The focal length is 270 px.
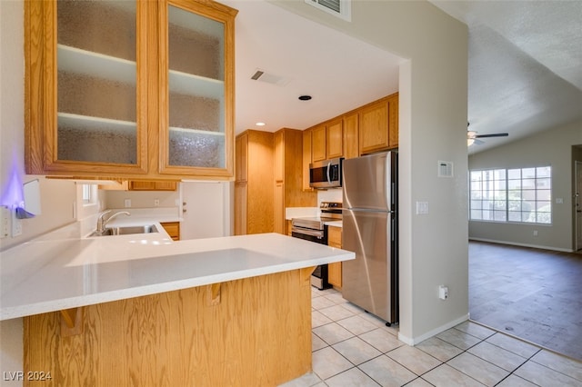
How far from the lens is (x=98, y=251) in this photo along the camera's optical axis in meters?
1.56

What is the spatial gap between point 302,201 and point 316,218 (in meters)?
0.44

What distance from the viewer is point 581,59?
10.1 feet

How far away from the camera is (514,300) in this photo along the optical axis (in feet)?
10.3

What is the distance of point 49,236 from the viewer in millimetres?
1717

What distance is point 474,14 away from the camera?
2.43 metres

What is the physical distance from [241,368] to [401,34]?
270 centimetres

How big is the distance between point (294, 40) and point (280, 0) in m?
0.34

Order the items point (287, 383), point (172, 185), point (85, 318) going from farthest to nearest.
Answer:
1. point (172, 185)
2. point (287, 383)
3. point (85, 318)

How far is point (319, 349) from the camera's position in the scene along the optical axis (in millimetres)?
2168

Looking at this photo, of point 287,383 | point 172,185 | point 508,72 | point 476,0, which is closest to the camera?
point 287,383

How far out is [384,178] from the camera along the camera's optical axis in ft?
8.39

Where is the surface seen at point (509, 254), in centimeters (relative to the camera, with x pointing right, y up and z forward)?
(455, -128, 555)

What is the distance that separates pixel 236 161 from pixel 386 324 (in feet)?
11.5

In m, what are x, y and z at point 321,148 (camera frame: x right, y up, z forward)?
(0.46, 0.67, 3.99)

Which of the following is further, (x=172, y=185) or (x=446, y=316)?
(x=172, y=185)

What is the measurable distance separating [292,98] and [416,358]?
2.74 meters

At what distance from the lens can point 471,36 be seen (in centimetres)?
271

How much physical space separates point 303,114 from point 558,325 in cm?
350

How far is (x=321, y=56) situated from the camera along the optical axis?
2.16m

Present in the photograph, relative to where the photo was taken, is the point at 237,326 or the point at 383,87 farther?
the point at 383,87

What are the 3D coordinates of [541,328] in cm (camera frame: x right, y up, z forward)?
(232, -125, 248)

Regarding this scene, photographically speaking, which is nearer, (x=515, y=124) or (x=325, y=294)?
(x=325, y=294)
